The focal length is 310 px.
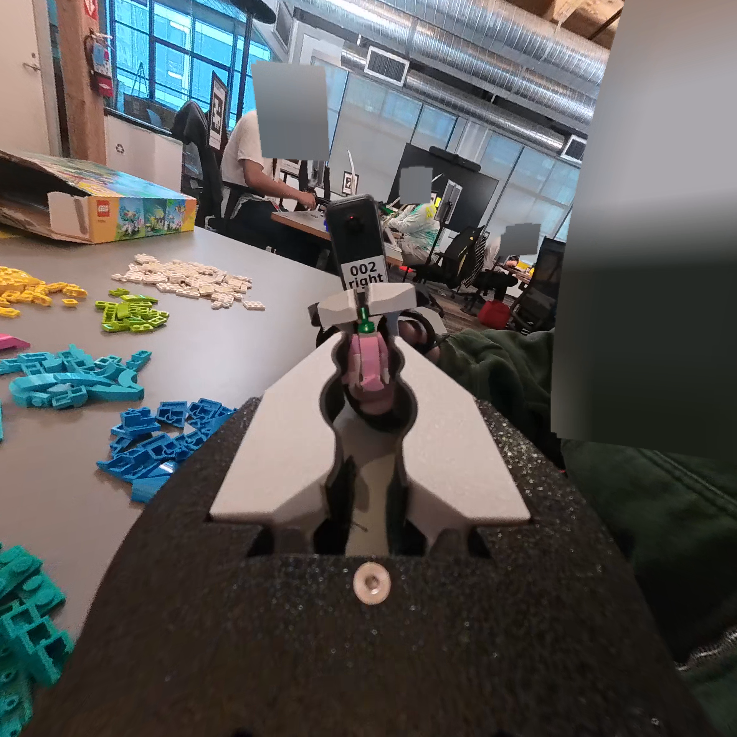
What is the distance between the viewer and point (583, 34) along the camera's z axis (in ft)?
12.415

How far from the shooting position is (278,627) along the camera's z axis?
0.045m

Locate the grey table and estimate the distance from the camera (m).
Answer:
(239, 359), 0.294 m

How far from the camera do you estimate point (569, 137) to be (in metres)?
4.946

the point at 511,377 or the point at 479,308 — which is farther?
the point at 479,308

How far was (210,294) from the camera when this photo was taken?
0.389 m

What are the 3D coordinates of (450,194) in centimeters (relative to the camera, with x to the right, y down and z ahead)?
(69.2, -147.1, 261.2)

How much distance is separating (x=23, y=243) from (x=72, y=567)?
40.9cm

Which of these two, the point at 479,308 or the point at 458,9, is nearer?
the point at 458,9

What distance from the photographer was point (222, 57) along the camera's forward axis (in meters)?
4.271

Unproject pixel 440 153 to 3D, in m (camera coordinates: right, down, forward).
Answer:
(1.127, -3.346, 4.817)

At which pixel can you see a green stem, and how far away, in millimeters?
[364, 323], 138 millimeters

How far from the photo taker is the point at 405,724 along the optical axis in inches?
1.46

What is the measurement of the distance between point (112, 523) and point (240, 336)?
0.708 ft

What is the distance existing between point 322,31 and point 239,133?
15.968 feet

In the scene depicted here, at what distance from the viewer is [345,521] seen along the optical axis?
184 millimetres

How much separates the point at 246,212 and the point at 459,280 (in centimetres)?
249.3

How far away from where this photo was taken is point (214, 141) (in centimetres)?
157.0

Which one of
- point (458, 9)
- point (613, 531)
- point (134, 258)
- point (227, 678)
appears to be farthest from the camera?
point (458, 9)

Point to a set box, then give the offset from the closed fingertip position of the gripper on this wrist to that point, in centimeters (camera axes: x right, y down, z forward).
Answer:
(131,215), offset (-34.8, -21.0, 30.3)
